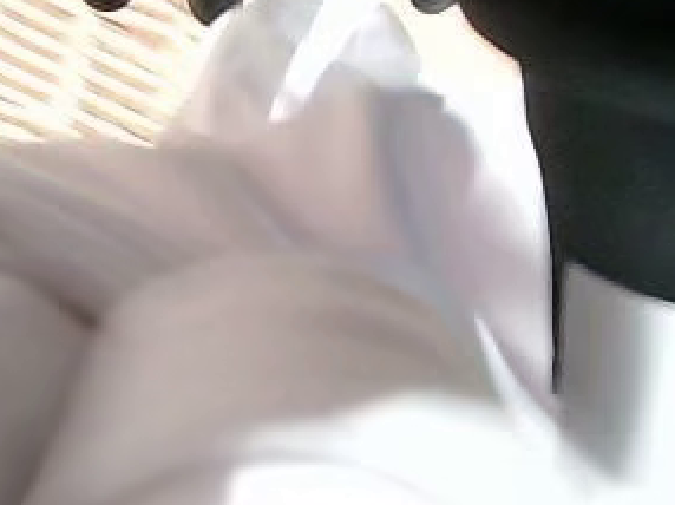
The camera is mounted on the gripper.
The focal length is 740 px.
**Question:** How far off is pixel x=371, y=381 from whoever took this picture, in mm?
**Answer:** around 109 mm

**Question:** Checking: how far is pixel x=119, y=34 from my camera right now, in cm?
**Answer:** around 19.4 cm

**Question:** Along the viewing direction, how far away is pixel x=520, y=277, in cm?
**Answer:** around 10.5 cm

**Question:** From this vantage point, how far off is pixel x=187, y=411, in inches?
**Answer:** around 4.4 in

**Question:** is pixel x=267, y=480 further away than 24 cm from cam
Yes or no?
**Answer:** no

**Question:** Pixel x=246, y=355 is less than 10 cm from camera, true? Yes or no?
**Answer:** no

